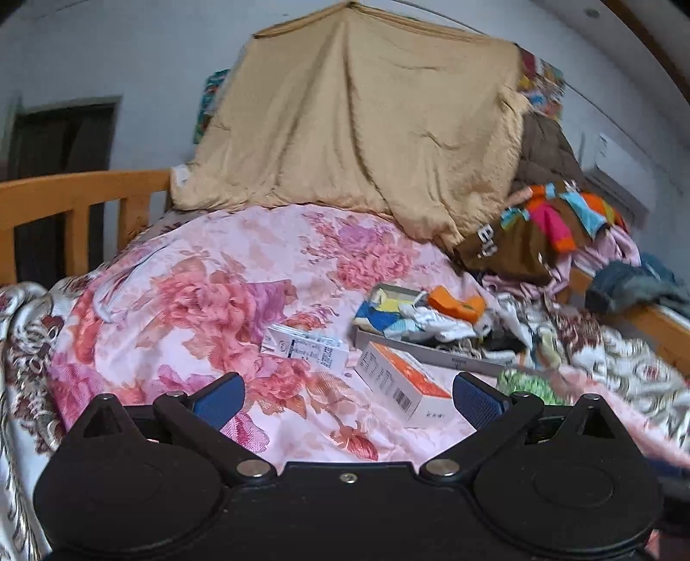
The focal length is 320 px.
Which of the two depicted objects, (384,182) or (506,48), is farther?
(506,48)

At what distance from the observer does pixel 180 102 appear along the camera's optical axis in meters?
1.116

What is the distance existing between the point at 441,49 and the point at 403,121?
1.641 feet

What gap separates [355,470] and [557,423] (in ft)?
0.220

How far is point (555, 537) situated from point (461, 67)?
5.333 feet

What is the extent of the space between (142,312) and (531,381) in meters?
0.491

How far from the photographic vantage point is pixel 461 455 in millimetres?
64

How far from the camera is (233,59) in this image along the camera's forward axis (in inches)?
42.42

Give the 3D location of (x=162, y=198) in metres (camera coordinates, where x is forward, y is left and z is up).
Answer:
(0.728, 0.499, 0.264)

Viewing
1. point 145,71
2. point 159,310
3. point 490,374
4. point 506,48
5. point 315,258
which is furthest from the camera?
point 506,48

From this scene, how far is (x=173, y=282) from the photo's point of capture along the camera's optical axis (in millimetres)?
343

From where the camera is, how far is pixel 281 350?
0.394 metres

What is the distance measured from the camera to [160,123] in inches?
44.61

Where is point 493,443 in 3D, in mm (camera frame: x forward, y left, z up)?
(67, -35, -35)

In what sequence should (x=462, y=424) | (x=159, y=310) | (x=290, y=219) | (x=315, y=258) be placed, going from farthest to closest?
(x=290, y=219)
(x=315, y=258)
(x=462, y=424)
(x=159, y=310)

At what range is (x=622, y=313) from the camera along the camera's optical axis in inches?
20.76

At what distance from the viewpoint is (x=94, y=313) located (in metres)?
0.264

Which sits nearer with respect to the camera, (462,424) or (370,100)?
(462,424)

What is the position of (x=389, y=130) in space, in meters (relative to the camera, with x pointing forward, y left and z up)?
(1.113, -0.152, 0.639)

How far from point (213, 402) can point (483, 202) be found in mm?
1055

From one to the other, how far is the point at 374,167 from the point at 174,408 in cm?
108.9

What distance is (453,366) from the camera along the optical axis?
469mm
